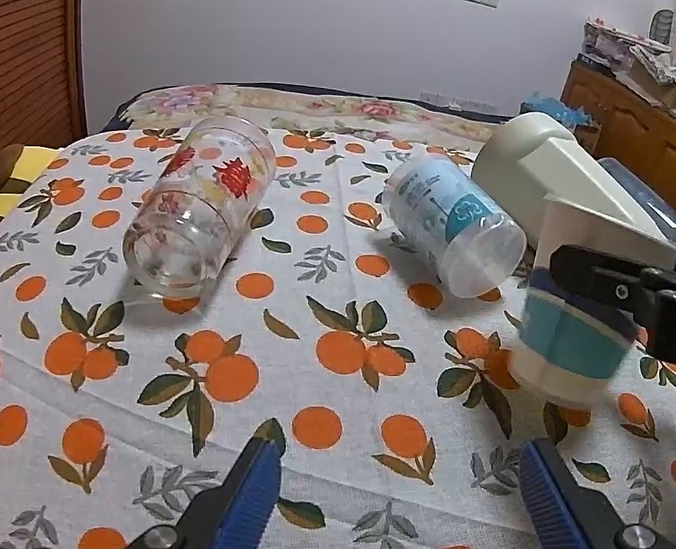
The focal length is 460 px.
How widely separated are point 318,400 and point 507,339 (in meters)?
0.114

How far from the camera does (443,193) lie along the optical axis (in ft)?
0.822

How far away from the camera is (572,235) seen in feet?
0.522

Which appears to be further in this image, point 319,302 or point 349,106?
point 349,106

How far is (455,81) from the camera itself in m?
2.091

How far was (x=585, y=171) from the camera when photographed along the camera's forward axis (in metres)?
0.260

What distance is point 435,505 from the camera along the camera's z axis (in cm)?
15.8

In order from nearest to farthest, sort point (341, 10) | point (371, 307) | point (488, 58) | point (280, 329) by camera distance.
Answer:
1. point (280, 329)
2. point (371, 307)
3. point (341, 10)
4. point (488, 58)

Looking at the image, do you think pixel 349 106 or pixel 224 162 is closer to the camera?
pixel 224 162

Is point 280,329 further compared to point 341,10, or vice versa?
point 341,10

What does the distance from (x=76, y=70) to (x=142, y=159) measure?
0.974 m

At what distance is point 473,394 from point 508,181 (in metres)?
0.158

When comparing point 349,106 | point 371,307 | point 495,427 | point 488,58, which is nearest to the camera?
point 495,427

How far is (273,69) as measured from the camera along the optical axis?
199.5cm

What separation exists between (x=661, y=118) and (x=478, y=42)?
0.954 metres

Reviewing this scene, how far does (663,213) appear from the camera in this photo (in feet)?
0.941

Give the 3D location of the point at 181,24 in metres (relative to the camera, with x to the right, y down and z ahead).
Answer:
(-0.752, -1.160, 1.787)

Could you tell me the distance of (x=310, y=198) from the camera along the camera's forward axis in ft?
1.070

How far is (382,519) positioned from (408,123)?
49.25 inches

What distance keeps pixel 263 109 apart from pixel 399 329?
110.8cm

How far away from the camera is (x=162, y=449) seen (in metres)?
0.164

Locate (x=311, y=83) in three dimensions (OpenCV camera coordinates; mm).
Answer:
(-148, -920, 2059)

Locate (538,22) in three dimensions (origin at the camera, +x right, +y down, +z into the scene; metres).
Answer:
(0.936, -1.307, 1.873)
